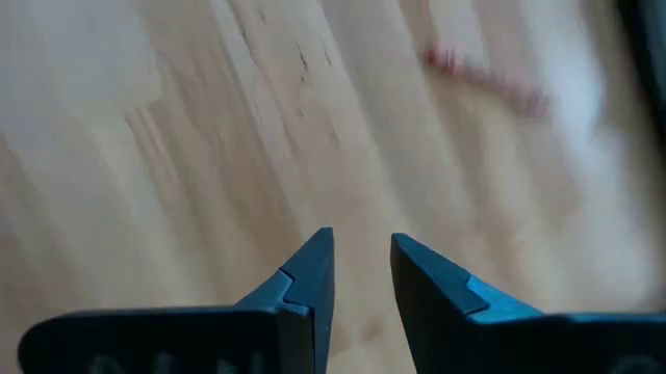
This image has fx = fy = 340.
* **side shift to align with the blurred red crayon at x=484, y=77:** 7.9 cm to the right
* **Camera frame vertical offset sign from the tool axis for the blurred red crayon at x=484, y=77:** Up
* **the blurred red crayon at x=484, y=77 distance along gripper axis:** 12.2 cm
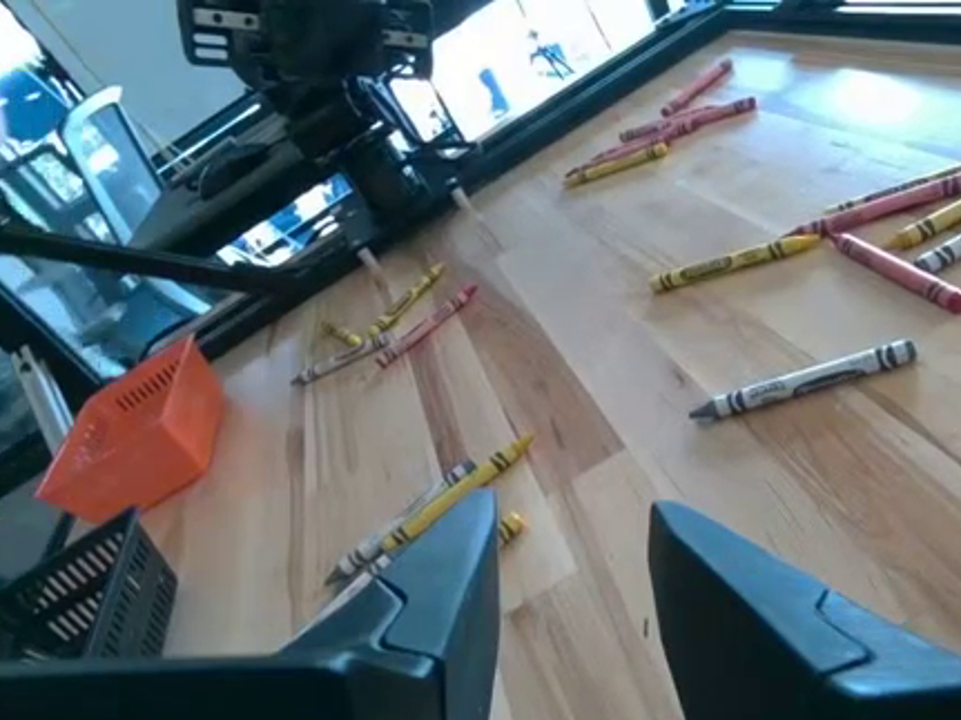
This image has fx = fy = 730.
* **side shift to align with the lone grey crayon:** 10.5 cm to the right
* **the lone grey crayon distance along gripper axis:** 18.6 cm
